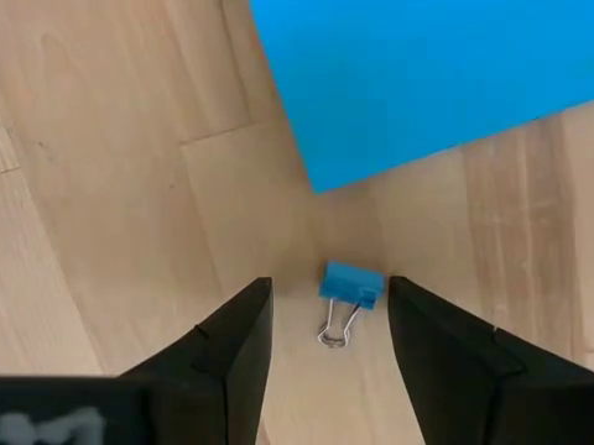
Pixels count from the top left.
Tell me which of point (251, 282) and point (438, 404) is more distant from the lens.
point (251, 282)
What's the camera's distance to point (308, 304)? (in cm) No need to be exact.
11 centimetres
What's the camera's distance to point (52, 239)? (in cm) No need to be exact.
11 centimetres
How far from the camera would you say point (238, 33) is? (in cm) No need to be exact.
9 centimetres
Camera-to-point (314, 182) range? (in cm) No need to be exact.
10 centimetres
How far away does point (540, 197) sit from the point where this was shot? (in cm) No need to be exact.
9 centimetres
